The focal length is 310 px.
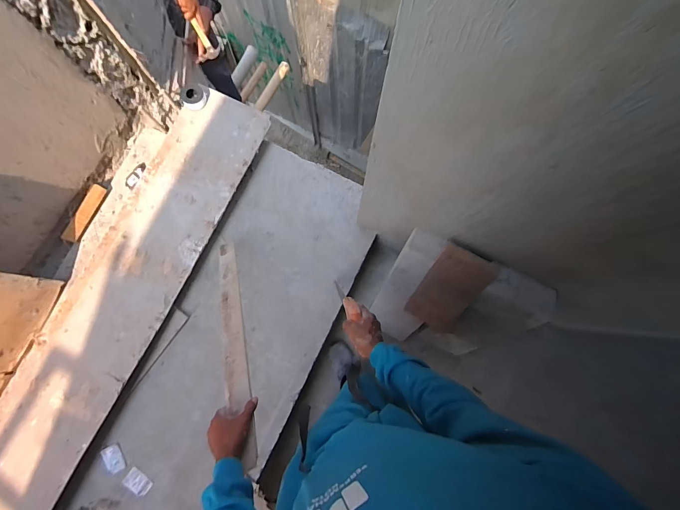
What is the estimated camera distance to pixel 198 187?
1.121 m

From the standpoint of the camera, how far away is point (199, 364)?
1.105m

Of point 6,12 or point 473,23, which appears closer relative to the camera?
point 473,23

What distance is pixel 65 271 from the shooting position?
1.124 meters

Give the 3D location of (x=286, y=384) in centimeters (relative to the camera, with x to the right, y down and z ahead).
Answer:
(-18.5, 45.2, 107.2)

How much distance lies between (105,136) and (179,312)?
686mm

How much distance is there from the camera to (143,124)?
3.895 ft

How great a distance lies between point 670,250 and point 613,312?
44.7cm

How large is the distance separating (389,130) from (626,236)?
1.628ft

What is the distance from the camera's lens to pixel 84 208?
3.709 ft

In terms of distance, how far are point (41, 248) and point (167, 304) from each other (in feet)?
1.662

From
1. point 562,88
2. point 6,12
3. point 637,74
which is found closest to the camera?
point 637,74

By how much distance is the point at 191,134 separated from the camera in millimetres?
1146

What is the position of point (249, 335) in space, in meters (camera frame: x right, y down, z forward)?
(-0.328, 0.290, 1.110)

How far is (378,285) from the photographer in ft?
4.550

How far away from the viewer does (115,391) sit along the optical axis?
0.990 metres

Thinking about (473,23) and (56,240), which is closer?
(473,23)

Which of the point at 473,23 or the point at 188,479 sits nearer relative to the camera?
the point at 473,23

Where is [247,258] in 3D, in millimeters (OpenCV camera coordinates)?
(-352, 12, 1164)

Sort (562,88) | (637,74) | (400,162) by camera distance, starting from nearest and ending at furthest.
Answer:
(637,74), (562,88), (400,162)

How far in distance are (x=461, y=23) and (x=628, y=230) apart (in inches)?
19.98

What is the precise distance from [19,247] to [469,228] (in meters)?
1.418

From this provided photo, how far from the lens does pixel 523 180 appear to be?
50.9 centimetres
